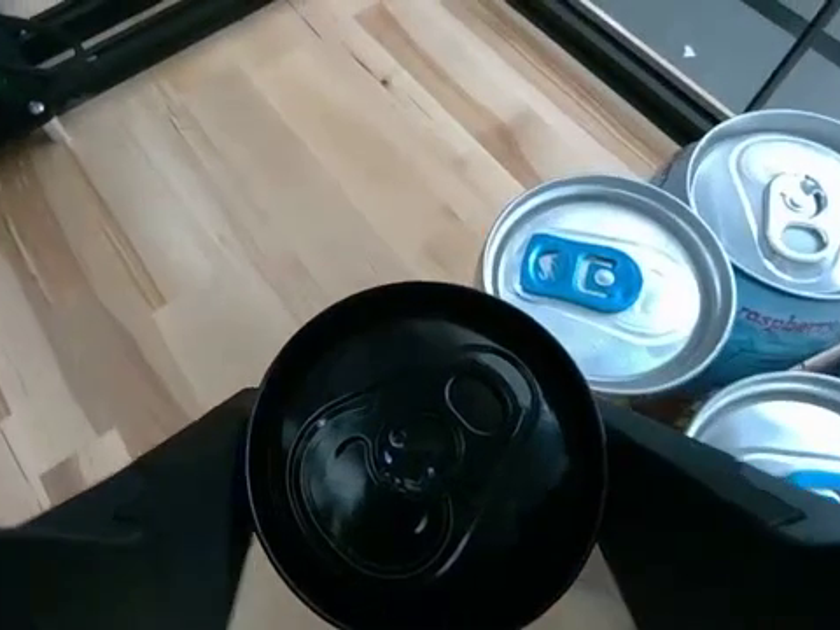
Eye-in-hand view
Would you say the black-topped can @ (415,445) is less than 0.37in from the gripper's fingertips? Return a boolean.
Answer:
false
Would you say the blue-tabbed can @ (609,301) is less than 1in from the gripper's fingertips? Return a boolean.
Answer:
false
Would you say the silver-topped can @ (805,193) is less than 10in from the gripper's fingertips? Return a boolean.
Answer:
true
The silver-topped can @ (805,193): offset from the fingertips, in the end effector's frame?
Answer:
3.7in right, 1.4in up, 1.7in forward
